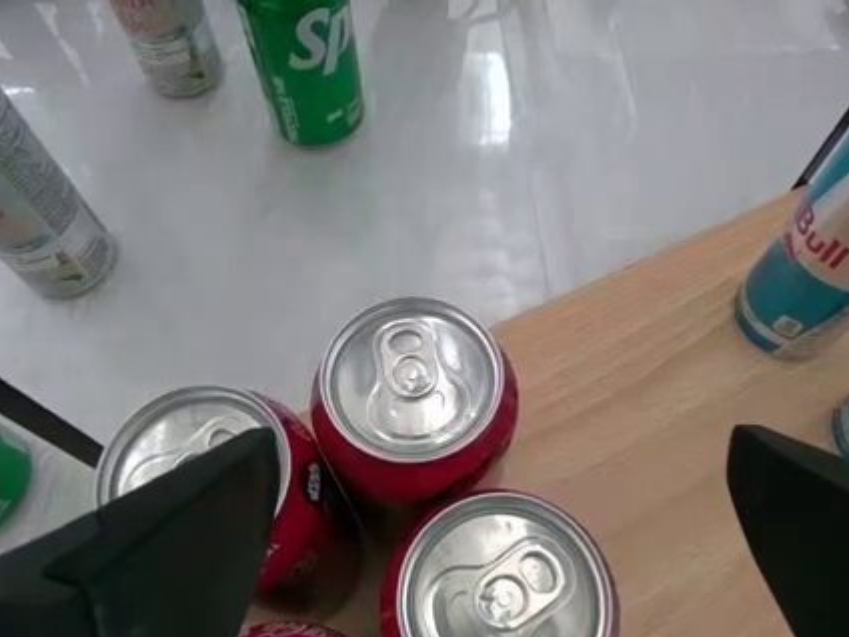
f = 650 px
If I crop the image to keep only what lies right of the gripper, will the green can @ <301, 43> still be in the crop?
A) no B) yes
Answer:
A) no
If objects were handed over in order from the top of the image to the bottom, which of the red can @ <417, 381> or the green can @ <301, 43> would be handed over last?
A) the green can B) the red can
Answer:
B) the red can
